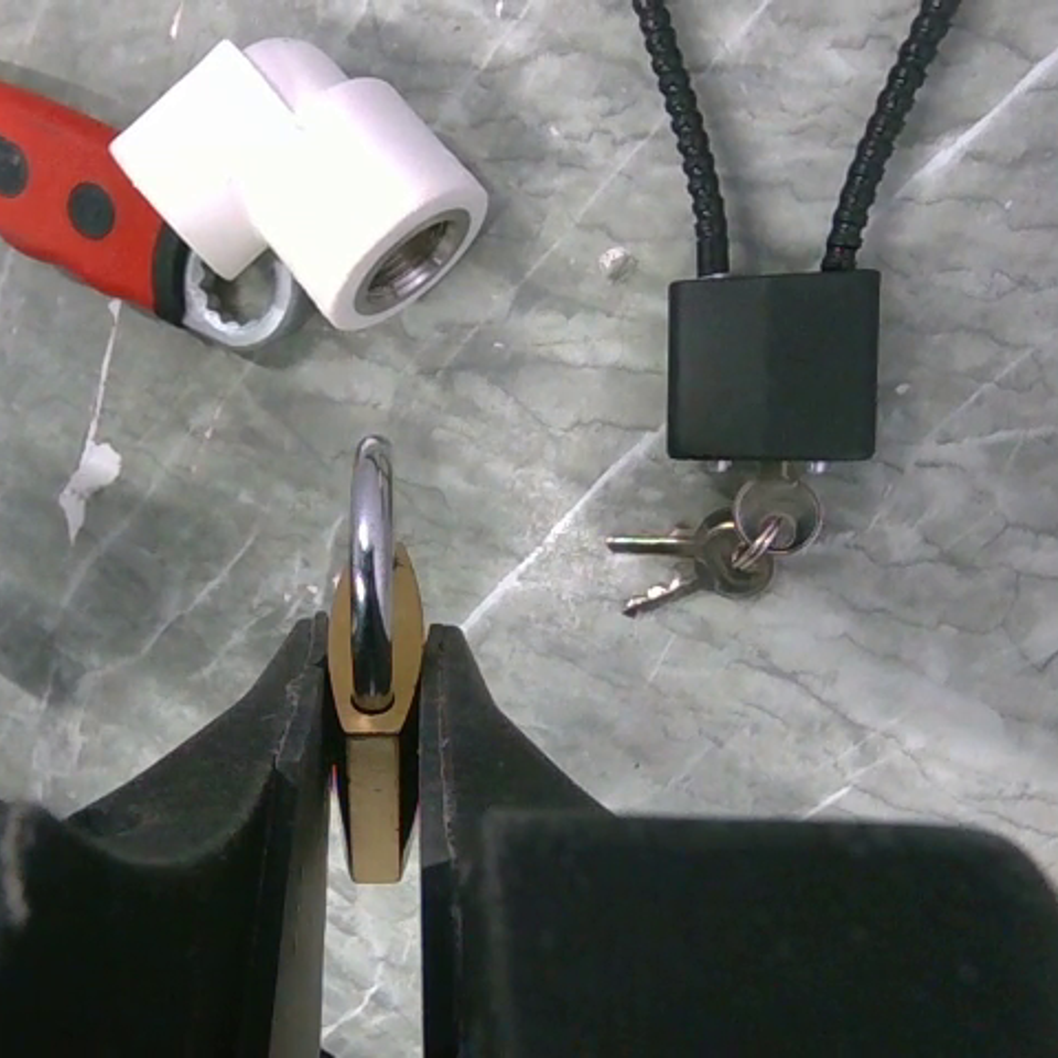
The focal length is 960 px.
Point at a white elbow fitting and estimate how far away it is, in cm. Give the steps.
Position in the image: (283, 159)
Edges: (196, 64), (412, 300)
Size in pixels = sqrt((412 - 196)^2 + (300 - 64)^2) = 320 px
Physical size ≈ 5.9 cm
Distance from the camera = focal length * physical size / size in pixels = 960 * 5.9 / 320 = 17.7 cm
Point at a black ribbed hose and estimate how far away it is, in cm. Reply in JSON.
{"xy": [893, 109], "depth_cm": 15.0}
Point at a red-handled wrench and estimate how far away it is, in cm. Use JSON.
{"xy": [3, 153], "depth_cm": 22.6}
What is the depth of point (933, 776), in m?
0.178
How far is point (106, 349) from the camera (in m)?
0.245
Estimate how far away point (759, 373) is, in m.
0.157
